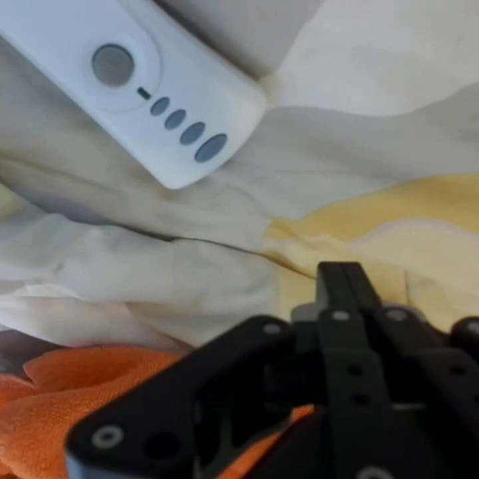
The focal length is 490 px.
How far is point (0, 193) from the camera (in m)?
0.210
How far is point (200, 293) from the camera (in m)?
0.266
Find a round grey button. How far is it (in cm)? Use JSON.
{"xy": [112, 65], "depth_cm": 17.7}
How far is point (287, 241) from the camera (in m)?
0.262
